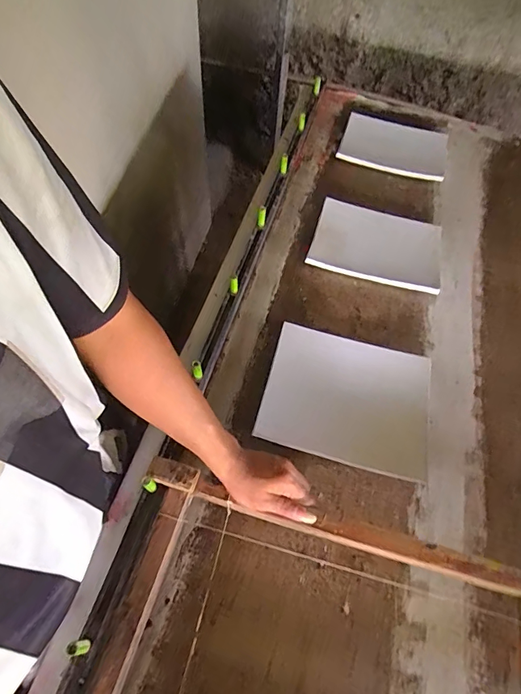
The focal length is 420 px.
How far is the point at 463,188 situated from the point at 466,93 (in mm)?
817

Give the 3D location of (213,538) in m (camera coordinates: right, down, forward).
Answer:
(-0.066, 0.269, 0.586)

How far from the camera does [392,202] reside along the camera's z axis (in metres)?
0.980

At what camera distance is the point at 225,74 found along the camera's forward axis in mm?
1778

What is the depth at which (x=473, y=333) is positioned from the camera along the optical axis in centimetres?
78.7

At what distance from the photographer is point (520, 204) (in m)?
0.955

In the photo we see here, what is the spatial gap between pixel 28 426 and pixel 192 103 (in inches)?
56.51

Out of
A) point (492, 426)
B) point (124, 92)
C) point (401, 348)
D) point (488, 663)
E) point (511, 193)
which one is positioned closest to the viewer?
point (488, 663)

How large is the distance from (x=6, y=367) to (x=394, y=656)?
56.6cm

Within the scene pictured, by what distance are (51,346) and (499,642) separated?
0.649 meters

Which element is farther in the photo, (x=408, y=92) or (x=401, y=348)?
(x=408, y=92)

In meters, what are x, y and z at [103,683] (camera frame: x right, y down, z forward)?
(-0.175, 0.375, 0.466)

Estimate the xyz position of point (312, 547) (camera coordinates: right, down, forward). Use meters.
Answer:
(0.074, 0.284, 0.590)

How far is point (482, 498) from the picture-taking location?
0.635 metres

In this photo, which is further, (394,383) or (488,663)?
(394,383)

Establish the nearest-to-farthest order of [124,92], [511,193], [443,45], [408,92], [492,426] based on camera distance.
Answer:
[492,426] → [511,193] → [124,92] → [443,45] → [408,92]

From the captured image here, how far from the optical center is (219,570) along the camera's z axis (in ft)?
1.864

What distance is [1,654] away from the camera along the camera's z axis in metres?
0.372

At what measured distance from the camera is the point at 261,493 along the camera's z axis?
543 millimetres

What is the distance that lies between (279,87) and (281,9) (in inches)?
10.03

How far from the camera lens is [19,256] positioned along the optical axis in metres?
0.291

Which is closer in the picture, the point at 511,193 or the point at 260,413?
the point at 260,413

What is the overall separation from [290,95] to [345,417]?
61.30 inches
